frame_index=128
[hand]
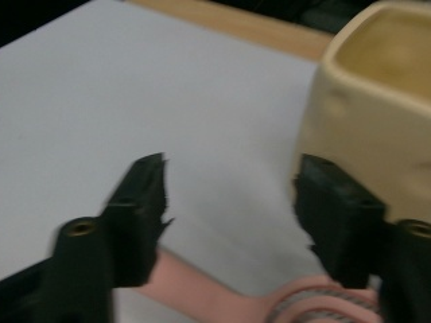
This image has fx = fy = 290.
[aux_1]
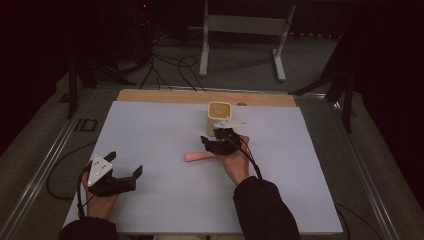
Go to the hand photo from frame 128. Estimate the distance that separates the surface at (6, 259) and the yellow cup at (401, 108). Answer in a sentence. The actual distance between the surface at (6, 259) and the yellow cup at (401, 108) is close to 0.240 m.
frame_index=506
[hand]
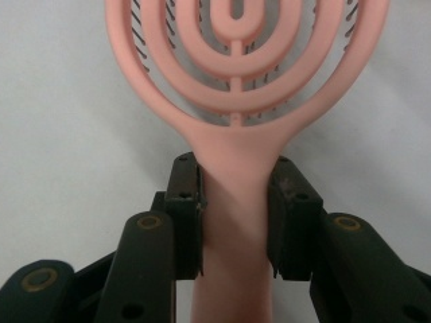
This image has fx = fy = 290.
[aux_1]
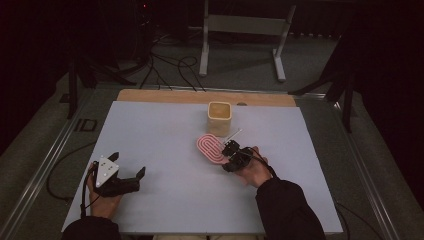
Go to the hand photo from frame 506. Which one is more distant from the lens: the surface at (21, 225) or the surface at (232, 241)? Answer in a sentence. Comparing the surface at (21, 225) with the surface at (232, 241), the object at greater depth is the surface at (21, 225).
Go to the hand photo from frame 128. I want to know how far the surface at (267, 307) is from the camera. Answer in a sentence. The surface at (267, 307) appears at a camera distance of 0.142 m.
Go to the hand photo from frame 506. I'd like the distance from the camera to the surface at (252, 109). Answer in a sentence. The z-distance from the camera to the surface at (252, 109) is 0.082 m.
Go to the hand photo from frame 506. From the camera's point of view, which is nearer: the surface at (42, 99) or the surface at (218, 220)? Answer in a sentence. Between the surface at (42, 99) and the surface at (218, 220), the one that comes first in depth is the surface at (218, 220).
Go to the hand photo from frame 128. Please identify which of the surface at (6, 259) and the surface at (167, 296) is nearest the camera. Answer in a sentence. When the surface at (6, 259) and the surface at (167, 296) are compared by distance to the camera, the closer is the surface at (167, 296).
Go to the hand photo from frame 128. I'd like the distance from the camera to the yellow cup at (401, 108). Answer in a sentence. The estimated depth of the yellow cup at (401, 108) from the camera is 0.111 m.
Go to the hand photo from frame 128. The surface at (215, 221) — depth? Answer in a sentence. The surface at (215, 221) has a depth from the camera of 0.202 m.
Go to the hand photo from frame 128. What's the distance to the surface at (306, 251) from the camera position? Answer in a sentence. The surface at (306, 251) lies at roughly 0.188 m from the camera.
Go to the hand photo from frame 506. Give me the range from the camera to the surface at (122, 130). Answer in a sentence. Relative to the camera, the surface at (122, 130) sits at a depth of 0.127 m.
